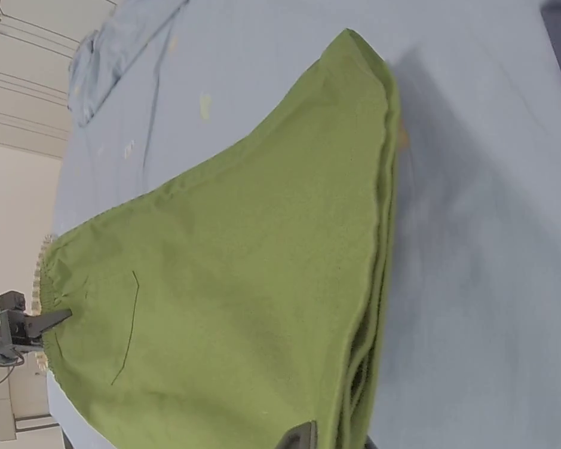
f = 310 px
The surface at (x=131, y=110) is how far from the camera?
It's about 0.545 meters away.
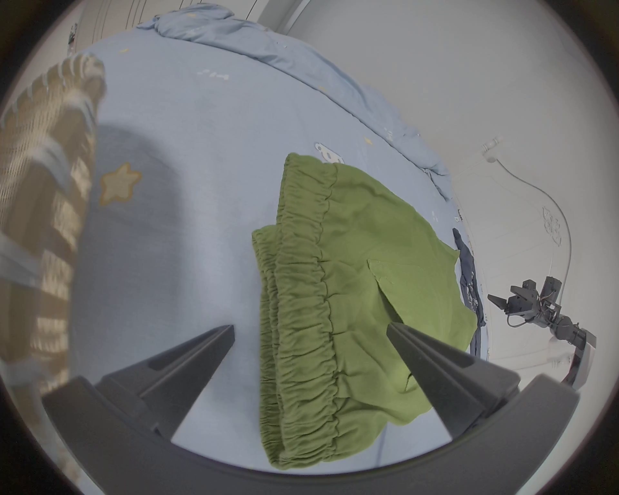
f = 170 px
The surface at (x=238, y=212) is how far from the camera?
It's about 0.116 meters away.
